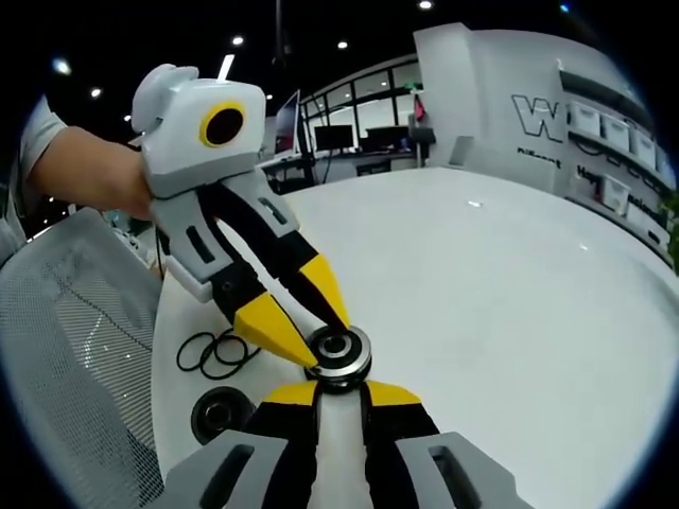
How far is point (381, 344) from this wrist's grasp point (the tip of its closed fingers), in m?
0.035

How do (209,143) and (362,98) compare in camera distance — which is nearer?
(209,143)

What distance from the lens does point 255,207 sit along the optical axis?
5.22 inches

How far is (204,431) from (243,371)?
59 millimetres

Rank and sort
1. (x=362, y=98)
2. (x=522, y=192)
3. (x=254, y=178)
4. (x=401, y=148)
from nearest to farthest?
1. (x=254, y=178)
2. (x=522, y=192)
3. (x=401, y=148)
4. (x=362, y=98)

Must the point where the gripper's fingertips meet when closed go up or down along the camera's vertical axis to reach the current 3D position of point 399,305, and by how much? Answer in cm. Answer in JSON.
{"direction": "up", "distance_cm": 3.2}

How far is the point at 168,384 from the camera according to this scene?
12.0 centimetres

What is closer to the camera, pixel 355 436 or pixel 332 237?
pixel 355 436

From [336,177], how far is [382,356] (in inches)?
86.54

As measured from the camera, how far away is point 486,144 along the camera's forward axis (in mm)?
1670

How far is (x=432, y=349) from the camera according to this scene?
0.452 ft

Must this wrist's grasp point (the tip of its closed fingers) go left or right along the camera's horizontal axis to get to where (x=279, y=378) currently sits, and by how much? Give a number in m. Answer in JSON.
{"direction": "left", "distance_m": 0.044}

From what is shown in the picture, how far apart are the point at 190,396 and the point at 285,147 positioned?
837 millimetres

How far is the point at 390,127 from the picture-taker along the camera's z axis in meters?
2.800

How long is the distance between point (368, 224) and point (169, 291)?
314 mm

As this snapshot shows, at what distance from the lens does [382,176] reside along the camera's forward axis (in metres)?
0.764

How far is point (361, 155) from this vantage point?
6.678ft

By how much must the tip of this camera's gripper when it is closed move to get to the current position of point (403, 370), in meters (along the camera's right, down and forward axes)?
(0.035, 0.001, 0.002)

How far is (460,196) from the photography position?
0.477 meters

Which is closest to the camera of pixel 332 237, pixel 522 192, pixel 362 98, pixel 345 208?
pixel 332 237

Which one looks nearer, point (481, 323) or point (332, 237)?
point (481, 323)

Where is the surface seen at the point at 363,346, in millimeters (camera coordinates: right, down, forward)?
(13, 45, 126)

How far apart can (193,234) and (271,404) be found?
0.096 m

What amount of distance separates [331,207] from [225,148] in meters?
0.357

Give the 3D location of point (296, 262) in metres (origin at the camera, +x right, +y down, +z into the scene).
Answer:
(-0.026, -0.004, 0.129)

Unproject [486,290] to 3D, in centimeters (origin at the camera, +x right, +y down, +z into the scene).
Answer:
(13.8, 1.9, 18.1)

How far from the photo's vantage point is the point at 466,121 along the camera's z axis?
1683 millimetres
